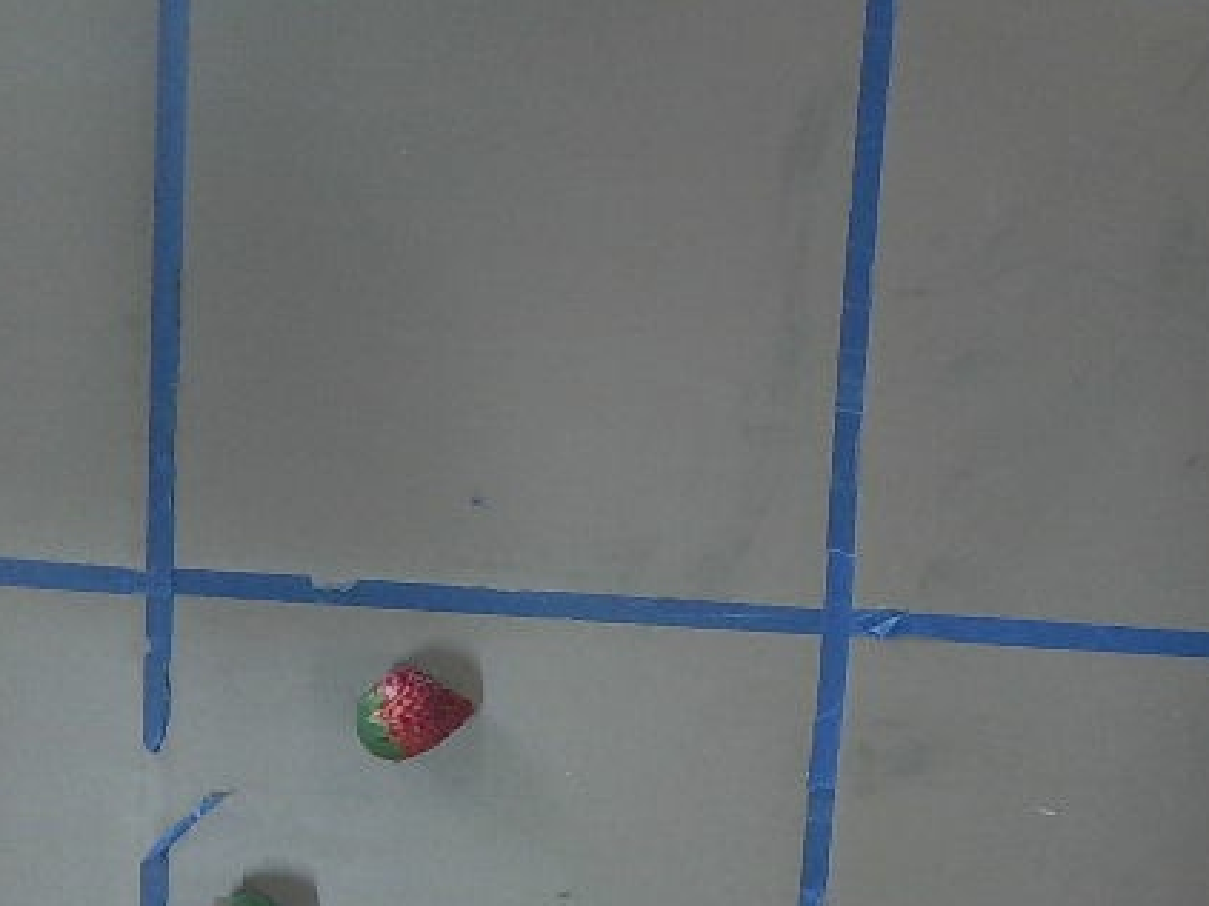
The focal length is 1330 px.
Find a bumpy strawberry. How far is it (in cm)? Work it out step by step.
Location: (410, 710)
Endpoints: (366, 747), (441, 685)
Apparent span = √((441 − 366)² + (747 − 685)²) = 97 px
Physical span ≈ 3.3 cm
Distance = focal length × physical span / apparent span = 1330 × 3.3 / 97 = 45.2 cm
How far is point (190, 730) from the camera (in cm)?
48.4
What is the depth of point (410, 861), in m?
0.491
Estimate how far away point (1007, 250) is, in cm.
46.5
